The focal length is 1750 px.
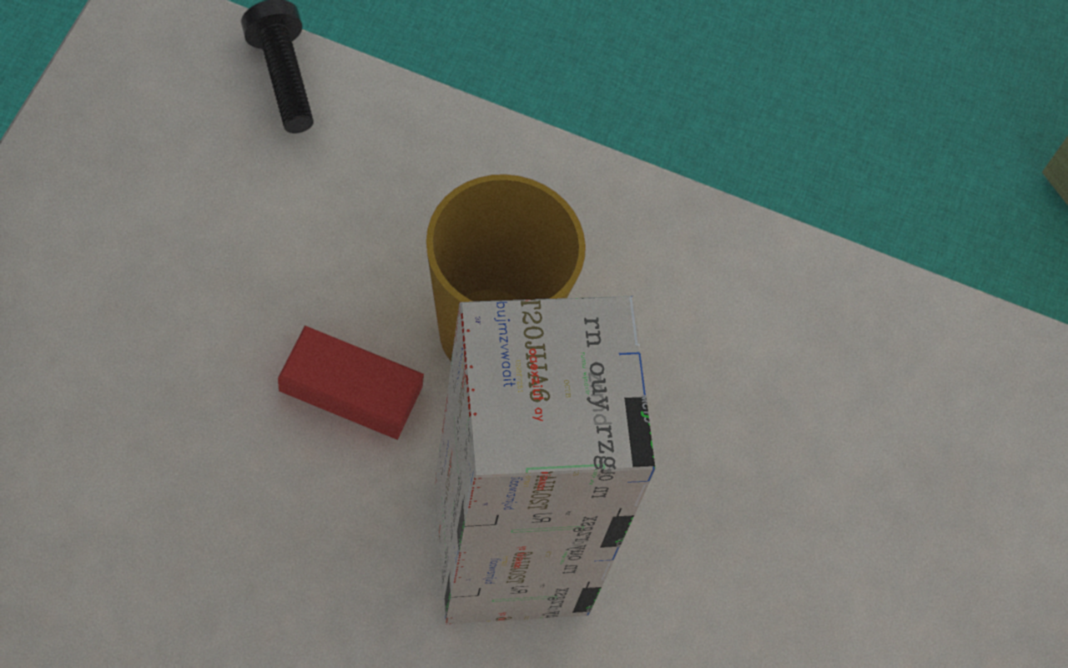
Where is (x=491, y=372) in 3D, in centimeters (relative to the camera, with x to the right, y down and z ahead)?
(-1.5, 1.4, 64.1)

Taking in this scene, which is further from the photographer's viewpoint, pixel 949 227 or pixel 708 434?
pixel 949 227

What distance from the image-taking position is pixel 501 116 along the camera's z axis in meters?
0.912

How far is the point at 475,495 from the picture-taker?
2.102 feet

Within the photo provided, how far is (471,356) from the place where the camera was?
0.643m

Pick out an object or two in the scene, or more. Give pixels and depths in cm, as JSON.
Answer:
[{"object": "cup", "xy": [501, 246], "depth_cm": 83.3}, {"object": "box", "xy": [540, 455], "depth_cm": 62.9}]

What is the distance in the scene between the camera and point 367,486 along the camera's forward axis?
0.819 metres

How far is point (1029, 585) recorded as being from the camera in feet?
2.726

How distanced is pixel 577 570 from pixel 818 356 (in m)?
0.202

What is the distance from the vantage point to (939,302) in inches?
35.09

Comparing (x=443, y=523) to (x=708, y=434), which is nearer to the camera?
(x=443, y=523)

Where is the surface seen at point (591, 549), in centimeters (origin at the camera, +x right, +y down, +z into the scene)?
(2.3, 8.8, 71.3)

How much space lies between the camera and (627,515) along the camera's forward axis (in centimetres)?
67.7

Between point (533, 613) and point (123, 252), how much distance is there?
26.8 centimetres

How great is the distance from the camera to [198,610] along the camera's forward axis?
0.786 m

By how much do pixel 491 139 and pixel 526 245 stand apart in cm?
10.0

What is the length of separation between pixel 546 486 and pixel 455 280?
0.730 ft

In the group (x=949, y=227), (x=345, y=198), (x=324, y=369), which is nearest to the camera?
(x=324, y=369)
